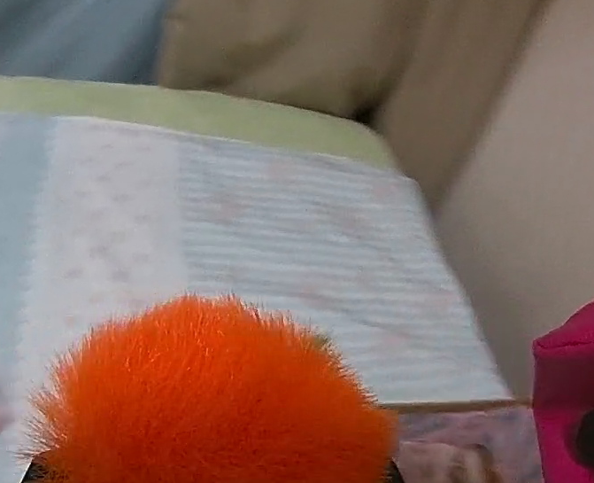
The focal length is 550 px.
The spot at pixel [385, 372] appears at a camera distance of 596 millimetres.
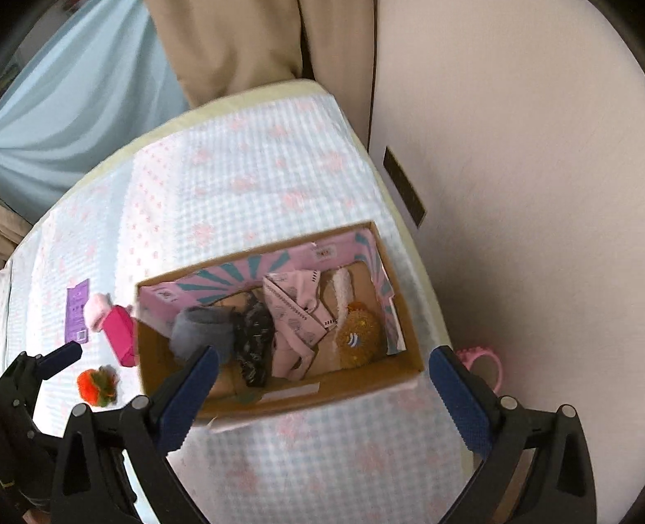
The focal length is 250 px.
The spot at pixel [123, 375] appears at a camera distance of 312 millimetres.
